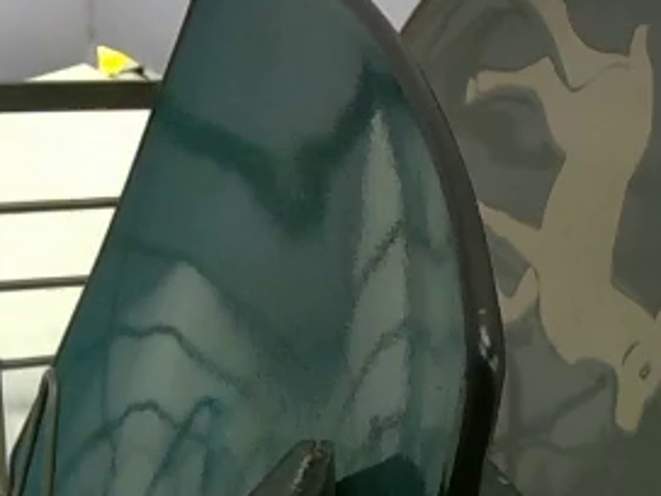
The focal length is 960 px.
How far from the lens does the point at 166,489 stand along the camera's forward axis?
19.8 cm

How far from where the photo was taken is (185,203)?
215 millimetres

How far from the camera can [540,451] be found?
0.721 feet

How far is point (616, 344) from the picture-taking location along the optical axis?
0.20m

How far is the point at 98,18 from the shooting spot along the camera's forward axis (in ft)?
2.04

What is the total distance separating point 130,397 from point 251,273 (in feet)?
0.20

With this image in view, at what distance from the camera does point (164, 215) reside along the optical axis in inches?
8.84

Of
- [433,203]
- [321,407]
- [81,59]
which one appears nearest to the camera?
[433,203]

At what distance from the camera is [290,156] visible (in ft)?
0.56

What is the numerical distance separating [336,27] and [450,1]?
109mm

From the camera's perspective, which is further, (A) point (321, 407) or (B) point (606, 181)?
(B) point (606, 181)

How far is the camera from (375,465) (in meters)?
0.12

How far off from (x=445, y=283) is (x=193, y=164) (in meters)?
0.11

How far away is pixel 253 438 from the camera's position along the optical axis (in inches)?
6.58

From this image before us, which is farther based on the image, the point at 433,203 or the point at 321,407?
the point at 321,407

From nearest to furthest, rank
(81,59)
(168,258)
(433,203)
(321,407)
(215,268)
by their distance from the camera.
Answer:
(433,203)
(321,407)
(215,268)
(168,258)
(81,59)

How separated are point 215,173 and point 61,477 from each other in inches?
4.22

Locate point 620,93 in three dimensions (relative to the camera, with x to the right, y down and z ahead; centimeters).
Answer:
(6.5, -3.4, 21.3)

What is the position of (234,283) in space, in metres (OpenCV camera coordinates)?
(-0.018, 0.007, 0.186)

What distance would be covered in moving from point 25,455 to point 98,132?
26.3 centimetres

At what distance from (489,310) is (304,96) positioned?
71 mm

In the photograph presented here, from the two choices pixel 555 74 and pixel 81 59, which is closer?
pixel 555 74

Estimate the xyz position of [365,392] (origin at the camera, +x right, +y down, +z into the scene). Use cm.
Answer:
(0.5, 2.0, 13.3)
